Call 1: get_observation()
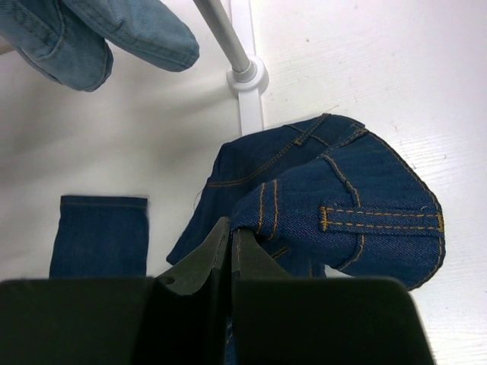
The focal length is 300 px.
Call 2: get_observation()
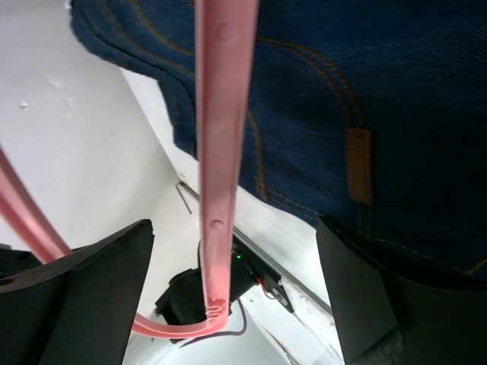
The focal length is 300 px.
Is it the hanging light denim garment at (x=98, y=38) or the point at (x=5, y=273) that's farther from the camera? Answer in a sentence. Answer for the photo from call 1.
As for the hanging light denim garment at (x=98, y=38) and the point at (x=5, y=273), the farther away is the point at (x=5, y=273).
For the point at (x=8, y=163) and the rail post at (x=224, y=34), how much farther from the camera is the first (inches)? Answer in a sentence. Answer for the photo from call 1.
From the viewpoint, the point at (x=8, y=163) is farther than the rail post at (x=224, y=34) by approximately 7.3 in.
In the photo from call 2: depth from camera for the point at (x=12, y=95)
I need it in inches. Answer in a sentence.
The distance between the camera and the point at (x=12, y=95) comes out to 19.1 in.
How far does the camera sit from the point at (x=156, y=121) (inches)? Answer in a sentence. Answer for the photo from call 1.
The distance between the camera and the point at (x=156, y=121) comes out to 18.3 in.
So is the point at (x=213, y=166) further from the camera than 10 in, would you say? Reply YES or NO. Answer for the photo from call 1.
YES
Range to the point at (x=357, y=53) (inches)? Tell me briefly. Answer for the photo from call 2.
The point at (x=357, y=53) is at a depth of 3.4 in.
